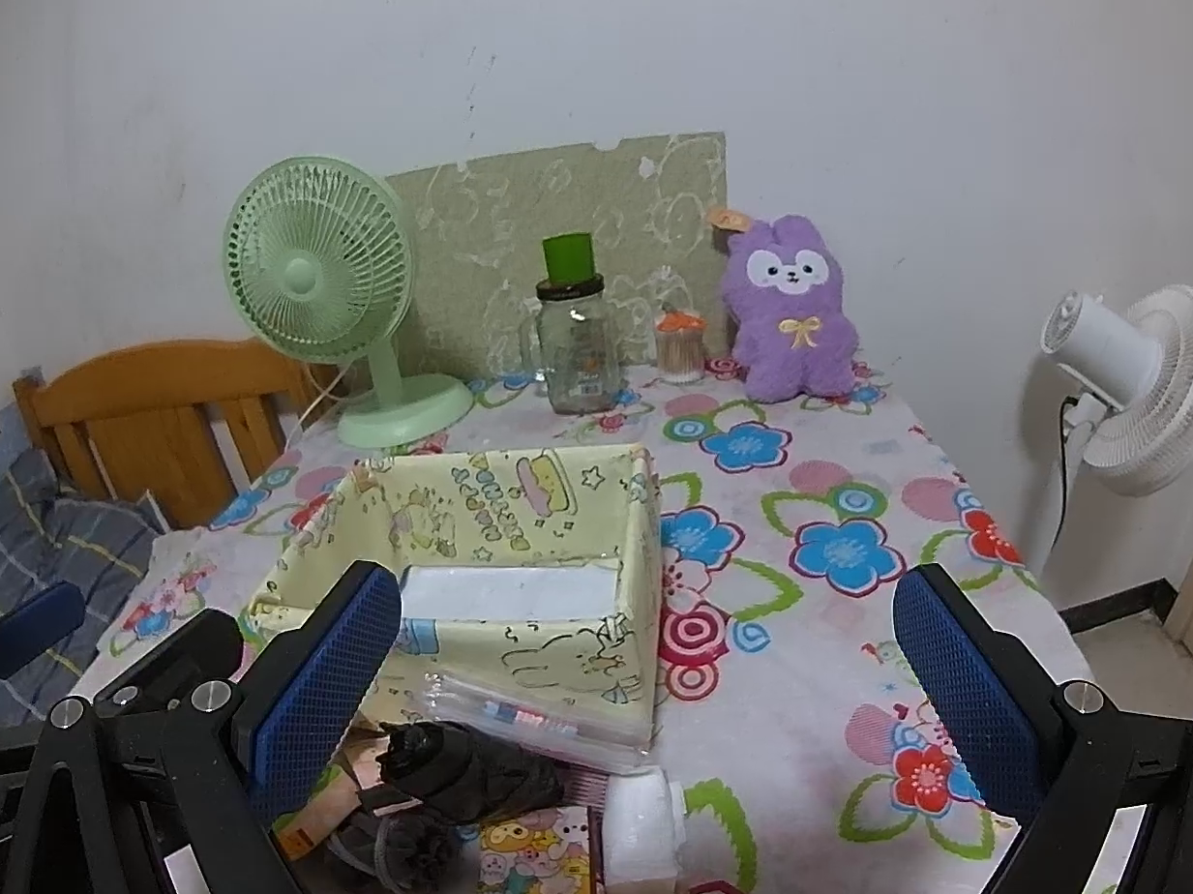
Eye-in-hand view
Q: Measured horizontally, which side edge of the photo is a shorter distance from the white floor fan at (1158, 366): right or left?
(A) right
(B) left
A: A
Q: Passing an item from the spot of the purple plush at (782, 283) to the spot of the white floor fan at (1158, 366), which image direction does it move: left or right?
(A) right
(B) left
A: A
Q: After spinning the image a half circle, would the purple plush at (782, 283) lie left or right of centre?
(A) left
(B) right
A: A
